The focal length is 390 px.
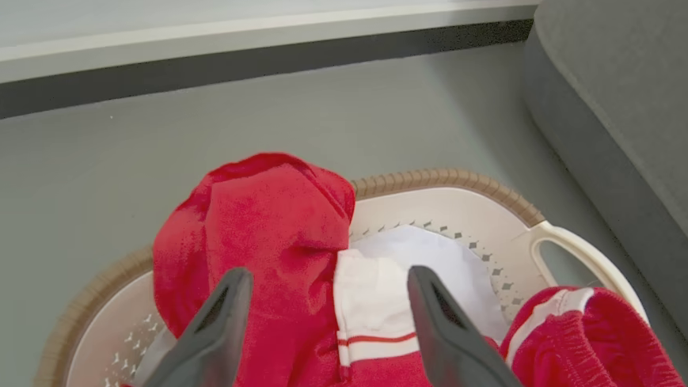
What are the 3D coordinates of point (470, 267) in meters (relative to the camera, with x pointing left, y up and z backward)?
(-0.098, -0.058, -0.301)

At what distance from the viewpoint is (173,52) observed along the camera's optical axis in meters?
0.386

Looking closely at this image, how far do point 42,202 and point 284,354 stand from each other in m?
0.284

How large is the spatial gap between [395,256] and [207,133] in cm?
24.7

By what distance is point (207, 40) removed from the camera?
1.293 feet

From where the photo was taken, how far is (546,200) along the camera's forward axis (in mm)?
497

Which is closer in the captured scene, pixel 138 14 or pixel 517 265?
pixel 517 265

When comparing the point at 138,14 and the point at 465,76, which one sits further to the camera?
the point at 465,76

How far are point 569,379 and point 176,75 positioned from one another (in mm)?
432

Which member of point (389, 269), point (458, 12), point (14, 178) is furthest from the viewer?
point (458, 12)

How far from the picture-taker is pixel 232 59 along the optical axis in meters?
0.434

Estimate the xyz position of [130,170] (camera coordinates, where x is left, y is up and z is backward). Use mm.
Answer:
(207, 23, -365)

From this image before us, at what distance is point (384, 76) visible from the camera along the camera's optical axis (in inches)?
21.25

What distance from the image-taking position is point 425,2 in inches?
20.23

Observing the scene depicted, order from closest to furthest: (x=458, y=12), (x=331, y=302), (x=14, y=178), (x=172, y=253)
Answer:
(x=172, y=253) < (x=331, y=302) < (x=14, y=178) < (x=458, y=12)

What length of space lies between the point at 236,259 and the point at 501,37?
59.0 cm

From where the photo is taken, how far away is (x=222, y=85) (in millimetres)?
452

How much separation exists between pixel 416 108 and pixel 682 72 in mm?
263

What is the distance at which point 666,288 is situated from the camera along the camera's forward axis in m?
0.406

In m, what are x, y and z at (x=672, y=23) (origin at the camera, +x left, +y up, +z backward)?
(-0.281, 0.146, -0.356)

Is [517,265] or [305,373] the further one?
[517,265]

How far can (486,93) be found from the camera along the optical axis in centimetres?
57.7

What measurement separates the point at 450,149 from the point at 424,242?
235 millimetres
